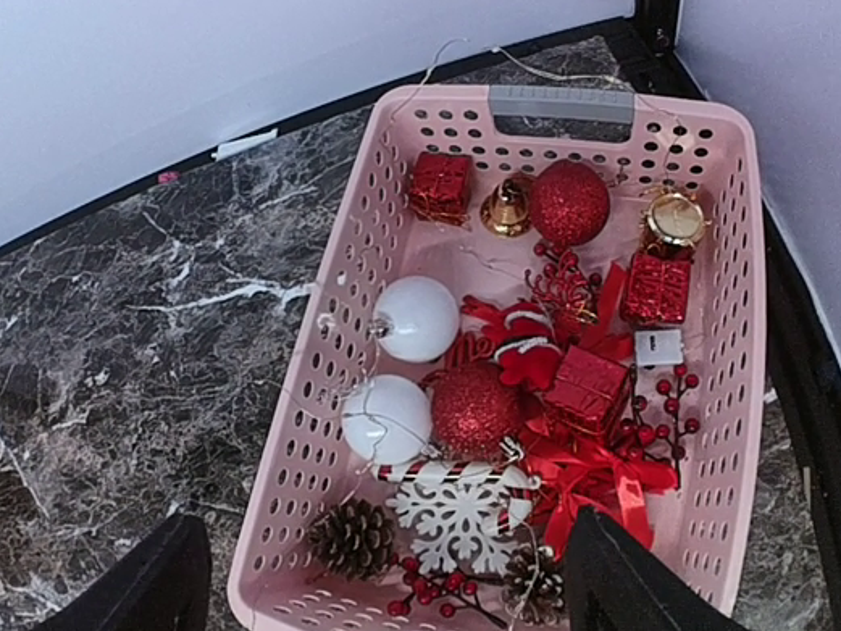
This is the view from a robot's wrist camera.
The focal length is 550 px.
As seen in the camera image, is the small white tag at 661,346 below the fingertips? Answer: No.
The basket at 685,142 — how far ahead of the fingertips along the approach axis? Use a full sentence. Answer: The approach depth from the fingertips to the basket is about 21.0 centimeters.
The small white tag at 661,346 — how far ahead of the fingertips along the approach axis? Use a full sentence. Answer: The approach depth from the fingertips to the small white tag at 661,346 is about 16.5 centimeters.
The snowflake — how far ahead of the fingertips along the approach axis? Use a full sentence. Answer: The approach depth from the fingertips to the snowflake is about 12.8 centimeters.
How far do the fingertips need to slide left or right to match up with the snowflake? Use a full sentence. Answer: The horizontal offset in the image from the tool tip to the snowflake is 3.5 centimeters right.
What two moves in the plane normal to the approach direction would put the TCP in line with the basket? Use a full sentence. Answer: Depth aside, aligning with the basket needs a move of 16.3 centimeters right and 3.2 centimeters up.
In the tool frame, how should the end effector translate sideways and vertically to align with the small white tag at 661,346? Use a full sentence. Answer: The alignment correction needed for the small white tag at 661,346 in the end effector's frame is 14.8 centimeters right and 6.9 centimeters down.
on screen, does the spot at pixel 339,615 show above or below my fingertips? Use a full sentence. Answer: The spot at pixel 339,615 appears below the fingertips in the photo.
